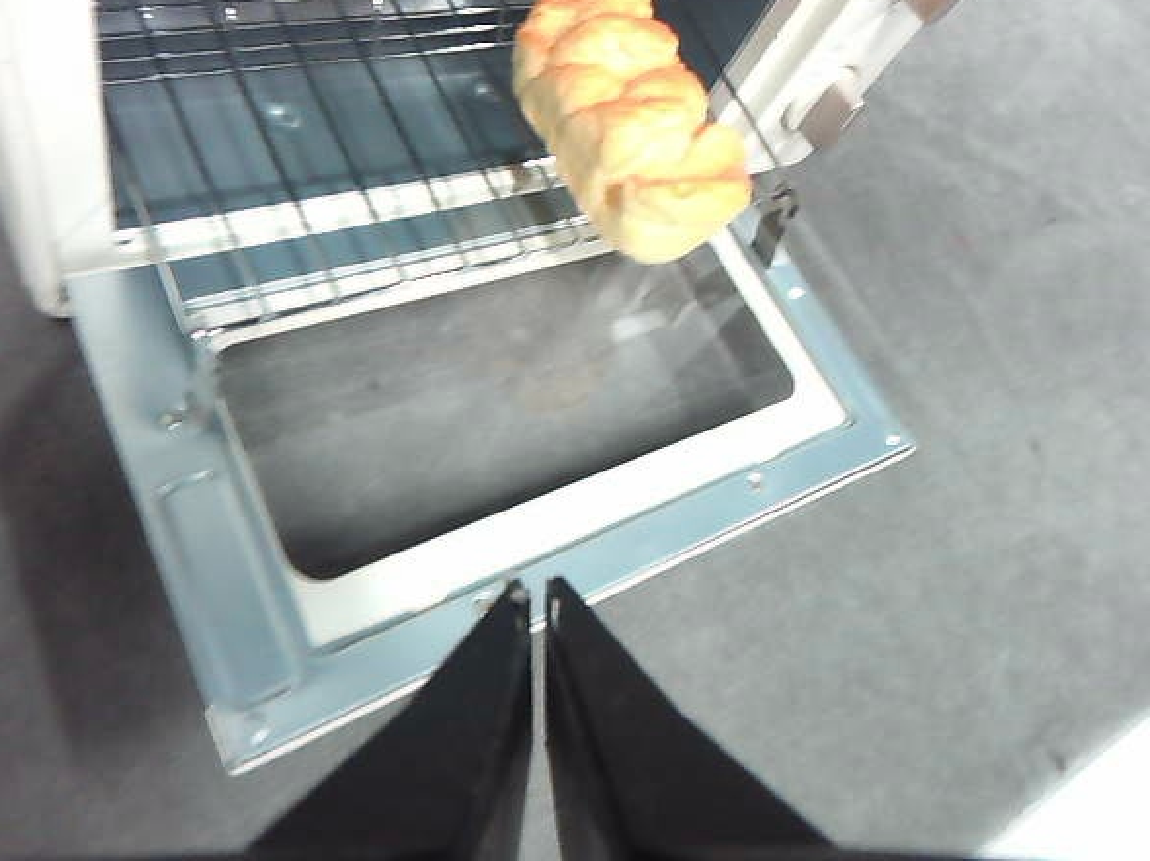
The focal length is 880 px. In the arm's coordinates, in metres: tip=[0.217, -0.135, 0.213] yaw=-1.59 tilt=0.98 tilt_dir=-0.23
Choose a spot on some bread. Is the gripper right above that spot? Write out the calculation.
Bread: pixel (606, 88)
Spot straight below the gripper: (360, 799)
Gap right in the picture ≈ 0.045 m
Gap up in the picture ≈ 0.208 m
Picture right, in the arm's axes = (cos(yaw), sin(yaw)) = (cos(-1.59), sin(-1.59)) = (-0.019, -1.000)
Picture up, in the arm's axes = (-sin(yaw), cos(yaw)) = (1.000, -0.019)
Move = gap right * picture right + gap up * picture up = 0.045 * (-0.019, -1.000) + 0.208 * (1.000, -0.019) = (0.207, -0.049) m
Goal = tip + move = (0.217, -0.135) + (0.207, -0.049) = (0.424, -0.184) m
Distance to move = sqrt(0.207^2 + (-0.049)^2) = 0.213 m
Lined up (within 0.02 m)? 0.213 >= 0.02, so no
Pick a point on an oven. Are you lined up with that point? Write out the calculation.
Oven: pixel (393, 391)
Spot straight below the gripper: (360, 799)
Gap right in the picture ≈ -0.005 m (measured in the arm's xy plane; from this camera angle, the point appears right of the landing spot)
Gap up in the picture ≈ 0.150 m
Picture right, in the arm's axes = (cos(yaw), sin(yaw)) = (cos(-1.59), sin(-1.59)) = (-0.019, -1.000)
Picture up, in the arm's axes = (-sin(yaw), cos(yaw)) = (1.000, -0.019)
Move = gap right * picture right + gap up * picture up = -0.005 * (-0.019, -1.000) + 0.150 * (1.000, -0.019) = (0.150, 0.002) m
Goal = tip + move = (0.217, -0.135) + (0.150, 0.002) = (0.367, -0.133) m
Distance to move = sqrt(0.150^2 + 0.002^2) = 0.150 m
Lined up (within 0.02 m)? 0.150 >= 0.02, so no
